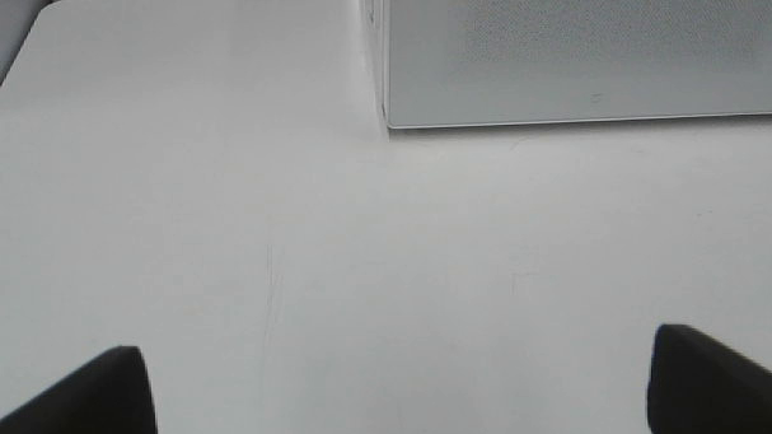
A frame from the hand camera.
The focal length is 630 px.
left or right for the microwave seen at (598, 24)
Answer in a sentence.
To center on the microwave seen at (598, 24), the arm must translate right.
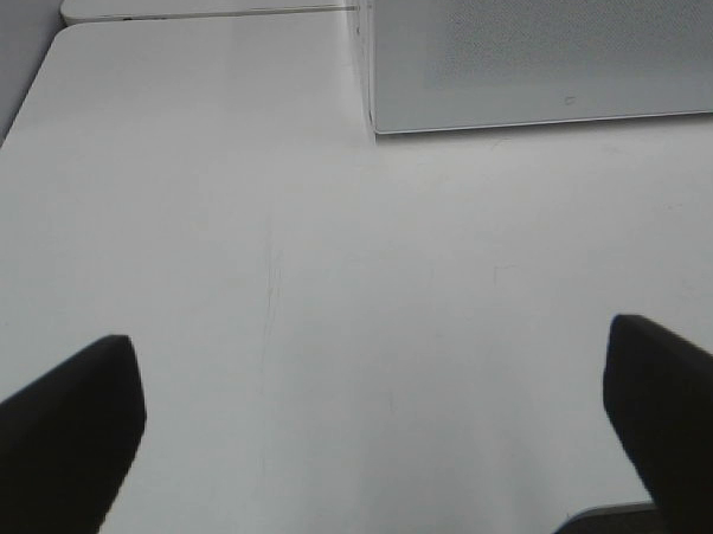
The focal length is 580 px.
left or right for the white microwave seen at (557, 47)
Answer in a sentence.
To center on the white microwave seen at (557, 47), the arm must translate right.
